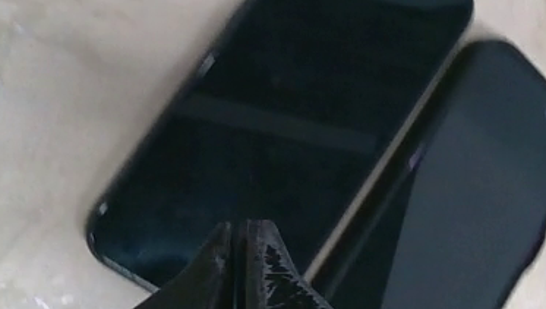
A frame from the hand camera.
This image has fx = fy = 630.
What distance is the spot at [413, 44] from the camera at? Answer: ~215 mm.
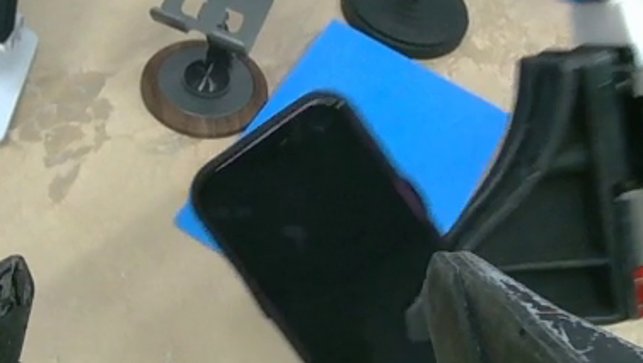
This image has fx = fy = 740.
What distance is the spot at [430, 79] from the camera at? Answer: ~580 mm.
